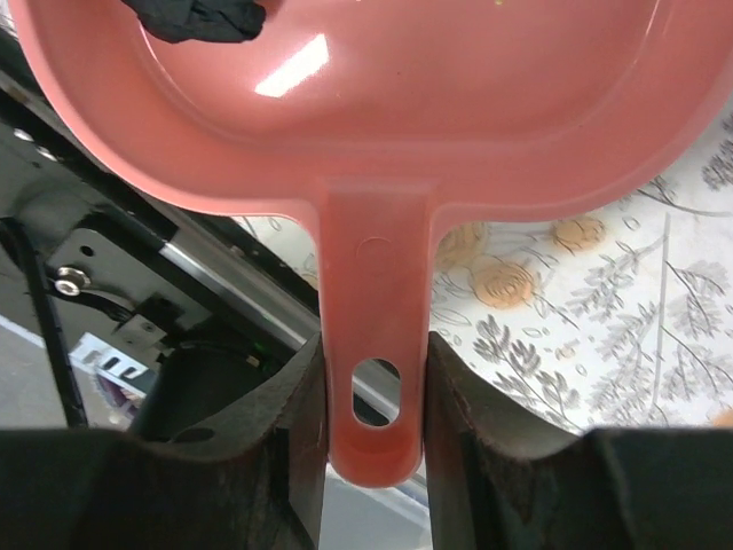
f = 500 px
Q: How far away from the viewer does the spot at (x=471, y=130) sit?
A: Roughly 12.3 centimeters.
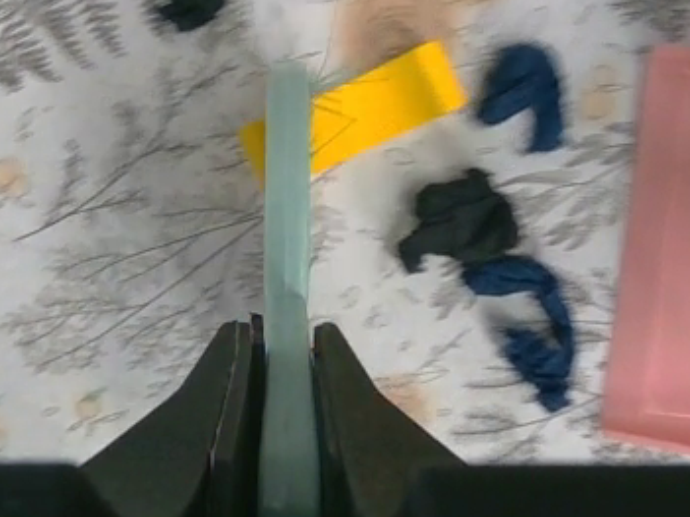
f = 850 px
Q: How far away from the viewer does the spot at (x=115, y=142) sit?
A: Roughly 30.8 centimeters.
